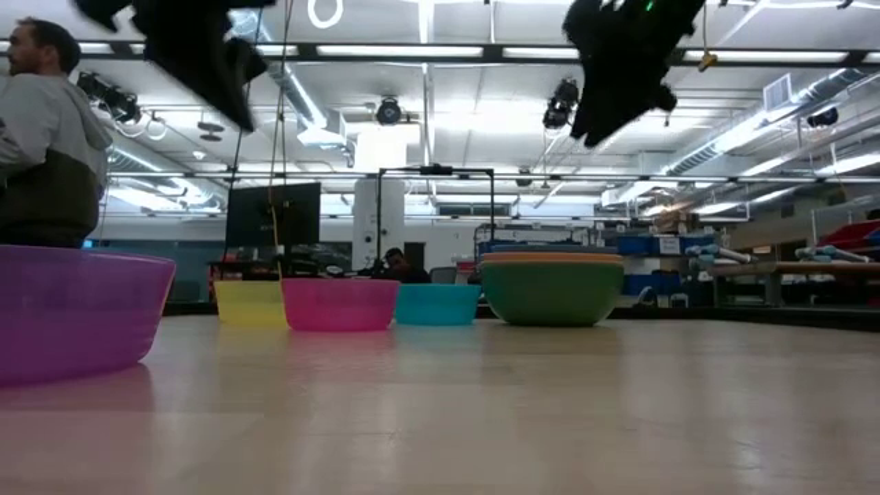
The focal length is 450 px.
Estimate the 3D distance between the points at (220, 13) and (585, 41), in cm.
36.3
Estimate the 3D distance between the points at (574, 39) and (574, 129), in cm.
8.9
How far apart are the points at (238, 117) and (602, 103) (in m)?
0.335
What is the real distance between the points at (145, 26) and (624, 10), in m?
0.419
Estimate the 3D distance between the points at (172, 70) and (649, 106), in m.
0.446
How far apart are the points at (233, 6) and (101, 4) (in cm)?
12.2
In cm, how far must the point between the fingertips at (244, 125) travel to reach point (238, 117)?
1.3
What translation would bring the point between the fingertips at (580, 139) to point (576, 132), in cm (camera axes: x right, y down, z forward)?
-0.9, -0.3, -1.6
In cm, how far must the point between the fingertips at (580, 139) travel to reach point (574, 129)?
2.0
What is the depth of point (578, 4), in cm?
45.4
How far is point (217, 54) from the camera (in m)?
0.352
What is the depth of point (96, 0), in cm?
27.5
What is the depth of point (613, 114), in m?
0.481
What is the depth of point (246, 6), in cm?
38.6
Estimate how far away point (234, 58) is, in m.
0.383
